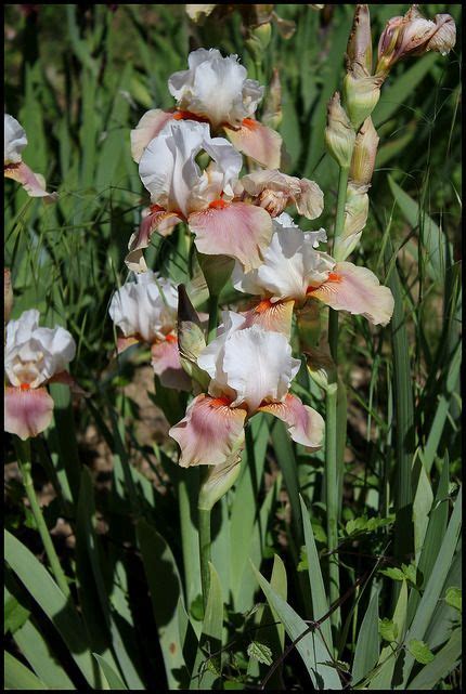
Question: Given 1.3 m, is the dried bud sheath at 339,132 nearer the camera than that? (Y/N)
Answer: Y

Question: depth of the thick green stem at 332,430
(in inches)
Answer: 36.0 in

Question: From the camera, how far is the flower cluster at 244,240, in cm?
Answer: 81.0 cm

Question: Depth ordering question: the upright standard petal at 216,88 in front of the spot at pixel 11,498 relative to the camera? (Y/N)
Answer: Y

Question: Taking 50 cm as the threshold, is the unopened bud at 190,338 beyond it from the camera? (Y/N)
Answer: Y

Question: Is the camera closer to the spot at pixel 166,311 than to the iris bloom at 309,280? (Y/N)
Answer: N

